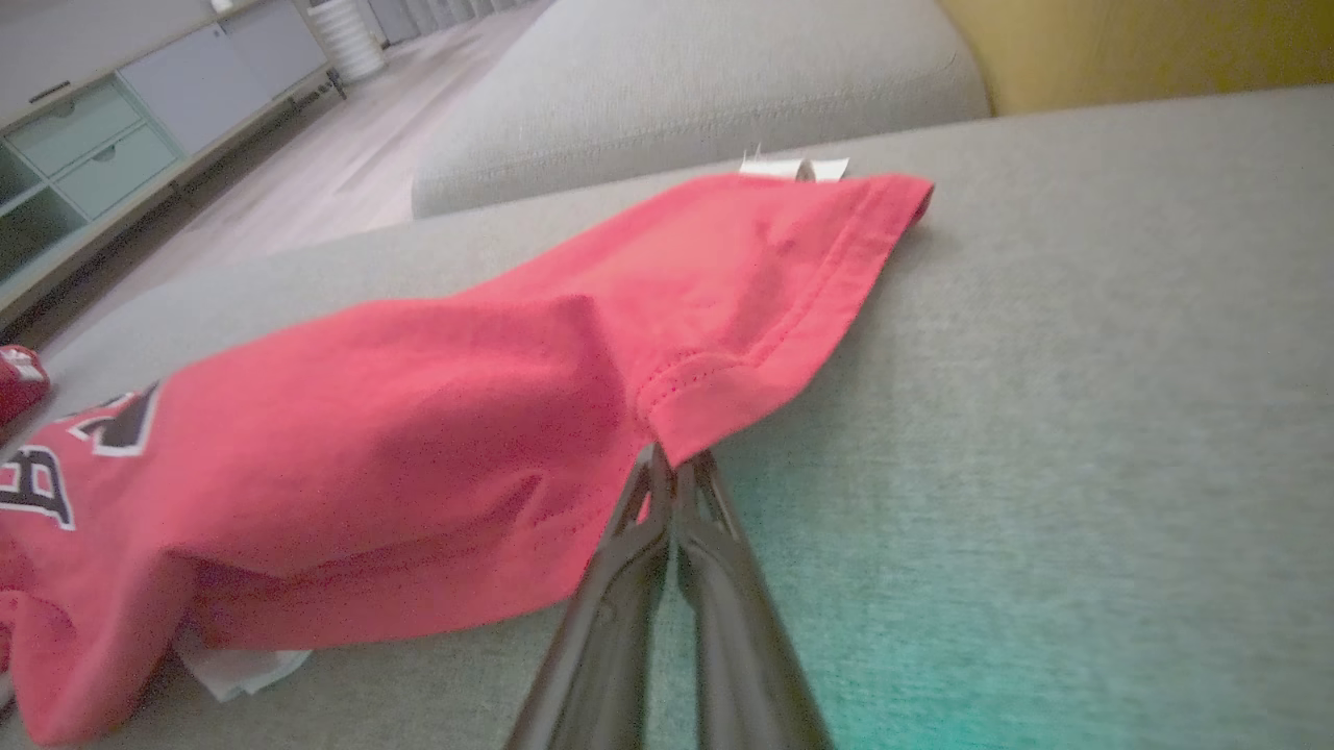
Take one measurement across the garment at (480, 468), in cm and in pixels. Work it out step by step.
True size: about 9.1 cm
Opposite edges: (418, 299), (532, 611)
Size in the image = sqrt((532 - 418)^2 + (611 - 299)^2) = 332 px
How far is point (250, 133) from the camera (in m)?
2.415
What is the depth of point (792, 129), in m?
0.412
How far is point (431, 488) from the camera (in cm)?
12.8
